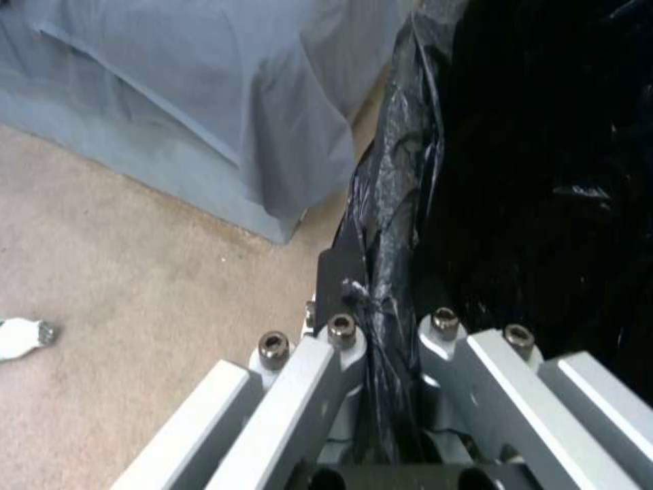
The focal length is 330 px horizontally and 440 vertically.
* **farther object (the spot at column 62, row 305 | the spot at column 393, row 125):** the spot at column 62, row 305
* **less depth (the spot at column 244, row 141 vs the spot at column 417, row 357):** the spot at column 417, row 357
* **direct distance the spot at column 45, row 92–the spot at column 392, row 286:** 82.7 centimeters
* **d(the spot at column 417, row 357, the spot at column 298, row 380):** 3.8 centimeters
